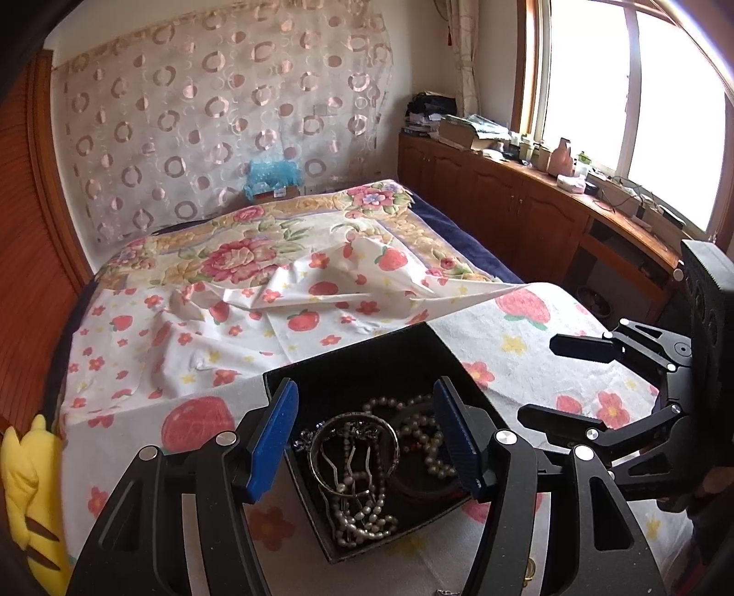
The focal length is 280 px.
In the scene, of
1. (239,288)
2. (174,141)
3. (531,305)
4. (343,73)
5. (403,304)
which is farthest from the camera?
(343,73)

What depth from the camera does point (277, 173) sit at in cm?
163.4

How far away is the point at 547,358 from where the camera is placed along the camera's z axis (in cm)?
25.8

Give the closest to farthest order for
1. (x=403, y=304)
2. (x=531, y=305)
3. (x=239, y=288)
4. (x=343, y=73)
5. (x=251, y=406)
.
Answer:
1. (x=251, y=406)
2. (x=531, y=305)
3. (x=403, y=304)
4. (x=239, y=288)
5. (x=343, y=73)

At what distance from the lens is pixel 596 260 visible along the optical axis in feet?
3.902

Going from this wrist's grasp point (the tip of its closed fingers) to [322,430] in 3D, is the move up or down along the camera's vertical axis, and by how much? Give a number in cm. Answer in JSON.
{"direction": "down", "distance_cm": 4.6}

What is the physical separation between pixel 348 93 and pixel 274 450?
2.050 meters

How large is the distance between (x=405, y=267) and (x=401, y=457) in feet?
1.758

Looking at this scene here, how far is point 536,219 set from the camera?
113.6 cm

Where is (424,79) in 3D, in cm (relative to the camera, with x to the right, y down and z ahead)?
(43.5, -176.6, 157.2)

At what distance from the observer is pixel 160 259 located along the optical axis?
0.870 m

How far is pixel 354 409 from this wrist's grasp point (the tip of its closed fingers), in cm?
9.3

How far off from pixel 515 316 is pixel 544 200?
1126 millimetres

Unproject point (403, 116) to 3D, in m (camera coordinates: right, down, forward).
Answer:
(0.280, -1.480, 1.750)

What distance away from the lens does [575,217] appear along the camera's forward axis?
93.8cm

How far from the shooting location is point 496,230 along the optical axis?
4.597 feet

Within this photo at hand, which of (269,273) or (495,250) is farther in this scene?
(495,250)

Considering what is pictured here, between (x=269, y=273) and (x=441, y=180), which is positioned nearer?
(x=269, y=273)

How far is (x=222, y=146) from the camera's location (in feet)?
4.571

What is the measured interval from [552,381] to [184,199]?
2.022 meters

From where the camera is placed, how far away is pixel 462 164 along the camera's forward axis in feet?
4.739

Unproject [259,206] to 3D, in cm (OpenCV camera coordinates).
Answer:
(-48.1, -47.5, 114.6)

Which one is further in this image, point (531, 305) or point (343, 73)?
point (343, 73)

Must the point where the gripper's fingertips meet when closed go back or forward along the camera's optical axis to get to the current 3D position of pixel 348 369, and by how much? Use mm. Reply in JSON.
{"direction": "forward", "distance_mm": 71}

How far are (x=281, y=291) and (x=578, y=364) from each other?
0.683m

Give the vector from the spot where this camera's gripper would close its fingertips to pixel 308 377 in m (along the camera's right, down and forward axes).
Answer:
(-0.040, 0.010, 0.059)

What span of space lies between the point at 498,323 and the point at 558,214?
44.06 inches
